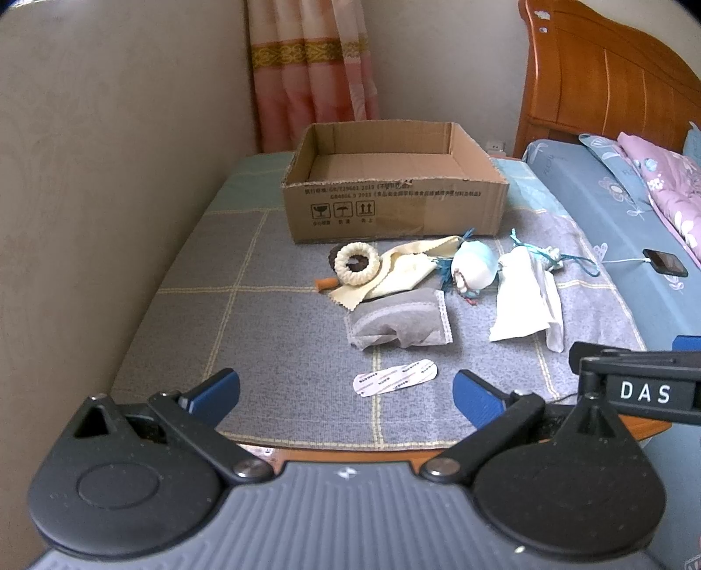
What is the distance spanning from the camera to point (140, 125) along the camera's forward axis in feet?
0.983

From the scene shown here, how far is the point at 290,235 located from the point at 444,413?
0.900ft

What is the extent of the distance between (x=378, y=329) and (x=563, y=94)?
1.222 m

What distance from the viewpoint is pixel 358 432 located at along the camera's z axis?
0.741 ft

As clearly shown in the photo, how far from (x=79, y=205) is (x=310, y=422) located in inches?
11.33

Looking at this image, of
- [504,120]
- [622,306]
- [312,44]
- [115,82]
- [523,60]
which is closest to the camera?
[115,82]

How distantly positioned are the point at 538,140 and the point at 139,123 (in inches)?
47.85

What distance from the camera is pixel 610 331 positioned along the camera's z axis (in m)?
0.266

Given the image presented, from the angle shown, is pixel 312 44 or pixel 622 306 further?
pixel 312 44

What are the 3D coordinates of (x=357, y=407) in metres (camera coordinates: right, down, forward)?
(0.008, 0.087, 0.241)

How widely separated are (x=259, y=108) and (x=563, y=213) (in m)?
0.742

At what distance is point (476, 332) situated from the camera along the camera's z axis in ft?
0.926

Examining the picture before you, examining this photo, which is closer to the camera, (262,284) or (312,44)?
(262,284)

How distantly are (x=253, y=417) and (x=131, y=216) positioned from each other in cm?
26.4

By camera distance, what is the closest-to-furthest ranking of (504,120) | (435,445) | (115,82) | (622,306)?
(435,445)
(115,82)
(622,306)
(504,120)

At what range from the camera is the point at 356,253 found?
0.331m

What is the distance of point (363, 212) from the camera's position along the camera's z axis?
34.9 cm

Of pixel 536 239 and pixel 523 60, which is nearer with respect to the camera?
pixel 536 239

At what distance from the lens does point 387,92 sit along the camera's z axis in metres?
1.056

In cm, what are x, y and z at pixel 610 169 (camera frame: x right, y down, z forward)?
(88.9, -42.4, 76.9)

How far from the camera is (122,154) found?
277mm

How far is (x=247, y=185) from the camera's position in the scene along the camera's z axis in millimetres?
499

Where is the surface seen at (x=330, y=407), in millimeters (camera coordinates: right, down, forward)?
(-13, 87, 242)
